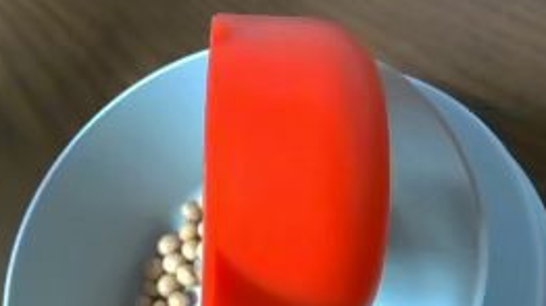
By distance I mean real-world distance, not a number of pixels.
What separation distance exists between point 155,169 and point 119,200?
0.014 m

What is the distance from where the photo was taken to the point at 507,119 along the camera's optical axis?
240mm

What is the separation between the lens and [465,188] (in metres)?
0.157

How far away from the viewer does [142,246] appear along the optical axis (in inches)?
8.03

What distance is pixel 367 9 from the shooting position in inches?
11.22

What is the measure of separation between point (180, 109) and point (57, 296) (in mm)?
63

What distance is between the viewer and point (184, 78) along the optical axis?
188 mm

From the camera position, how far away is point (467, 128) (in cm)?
19.9

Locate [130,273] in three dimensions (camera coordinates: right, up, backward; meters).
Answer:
(-0.044, -0.037, -0.201)

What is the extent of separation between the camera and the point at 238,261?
0.100m

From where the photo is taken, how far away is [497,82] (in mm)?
249

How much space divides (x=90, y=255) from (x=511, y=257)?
0.114 meters

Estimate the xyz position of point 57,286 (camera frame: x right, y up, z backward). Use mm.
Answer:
(-60, -37, -181)

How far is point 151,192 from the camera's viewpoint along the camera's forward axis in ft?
0.666

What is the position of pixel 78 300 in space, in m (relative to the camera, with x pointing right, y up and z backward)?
(-0.056, -0.042, -0.185)

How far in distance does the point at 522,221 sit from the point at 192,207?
0.304 feet
